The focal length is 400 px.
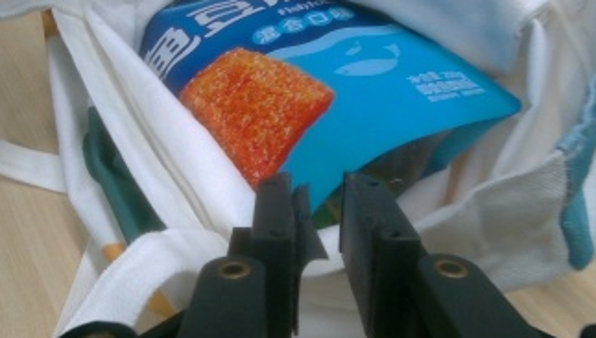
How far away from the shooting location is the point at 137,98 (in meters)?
0.174

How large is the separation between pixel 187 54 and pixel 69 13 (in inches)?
2.56

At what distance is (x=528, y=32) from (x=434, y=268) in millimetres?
153

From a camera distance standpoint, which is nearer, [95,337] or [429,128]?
[95,337]

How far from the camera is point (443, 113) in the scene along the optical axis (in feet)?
0.543

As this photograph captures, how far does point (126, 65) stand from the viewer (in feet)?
0.598

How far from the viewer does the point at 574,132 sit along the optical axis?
109 millimetres

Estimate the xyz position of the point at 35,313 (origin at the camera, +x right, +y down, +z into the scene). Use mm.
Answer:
(-135, 74, 198)

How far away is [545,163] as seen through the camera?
4.17 inches

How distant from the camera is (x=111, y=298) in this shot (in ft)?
0.280

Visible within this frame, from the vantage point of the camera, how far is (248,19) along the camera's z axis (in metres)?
0.222

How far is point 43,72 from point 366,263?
1.032 ft

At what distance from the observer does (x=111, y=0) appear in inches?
9.51

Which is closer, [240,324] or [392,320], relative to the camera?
[240,324]

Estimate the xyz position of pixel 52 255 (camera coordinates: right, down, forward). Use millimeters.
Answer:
(-137, 48, 215)

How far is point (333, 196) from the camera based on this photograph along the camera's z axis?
0.145m

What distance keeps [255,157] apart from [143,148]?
4.6cm

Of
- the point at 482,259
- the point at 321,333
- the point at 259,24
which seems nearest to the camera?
the point at 482,259

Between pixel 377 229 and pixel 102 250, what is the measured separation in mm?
146

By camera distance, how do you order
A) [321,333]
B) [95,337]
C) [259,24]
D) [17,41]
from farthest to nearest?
[17,41] > [259,24] > [321,333] > [95,337]

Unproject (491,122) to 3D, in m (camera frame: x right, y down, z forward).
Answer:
(0.083, -0.020, 0.177)

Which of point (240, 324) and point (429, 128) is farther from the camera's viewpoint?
point (429, 128)
